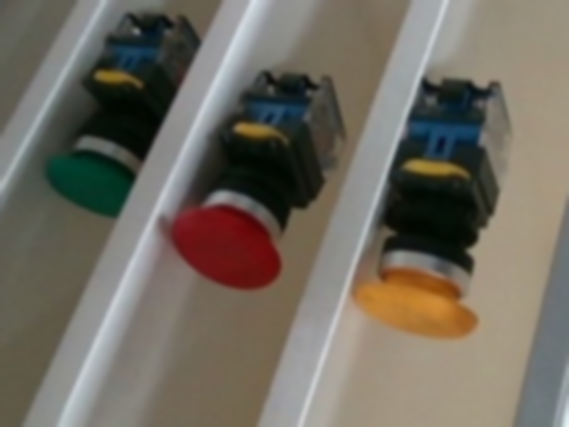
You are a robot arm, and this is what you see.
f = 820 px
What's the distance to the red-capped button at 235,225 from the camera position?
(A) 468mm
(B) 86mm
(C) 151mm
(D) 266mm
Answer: D
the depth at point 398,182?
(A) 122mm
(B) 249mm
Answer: B
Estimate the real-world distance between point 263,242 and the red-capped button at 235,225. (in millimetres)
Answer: 11mm.
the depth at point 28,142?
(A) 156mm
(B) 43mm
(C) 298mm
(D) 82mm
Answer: C
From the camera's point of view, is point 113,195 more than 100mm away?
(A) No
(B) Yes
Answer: B
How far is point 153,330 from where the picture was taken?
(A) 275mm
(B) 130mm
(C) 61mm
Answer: A
